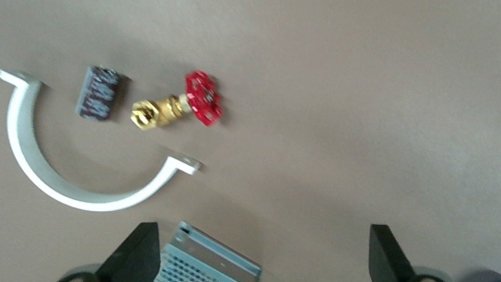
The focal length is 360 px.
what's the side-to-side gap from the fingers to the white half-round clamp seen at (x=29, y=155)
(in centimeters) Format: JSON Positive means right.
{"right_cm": -23.9}
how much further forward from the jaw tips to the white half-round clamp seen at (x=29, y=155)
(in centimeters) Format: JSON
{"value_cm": 17.9}
